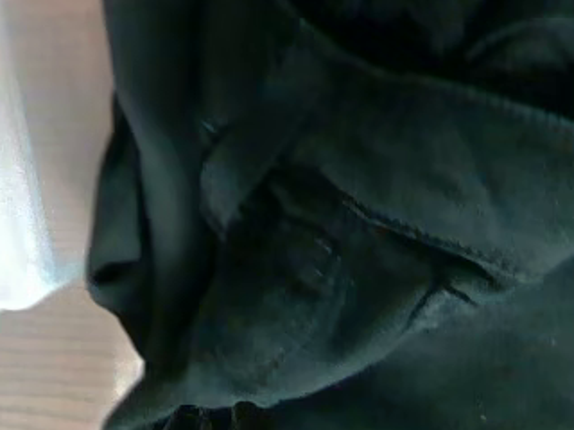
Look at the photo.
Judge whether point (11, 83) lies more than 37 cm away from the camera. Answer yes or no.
No.
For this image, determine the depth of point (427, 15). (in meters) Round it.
~0.16 m.
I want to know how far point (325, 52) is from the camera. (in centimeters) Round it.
~15 cm.
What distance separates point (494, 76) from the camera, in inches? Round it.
~6 in.
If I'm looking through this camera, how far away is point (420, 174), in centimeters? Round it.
~15 cm.
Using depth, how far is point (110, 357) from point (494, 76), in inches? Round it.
~7 in.
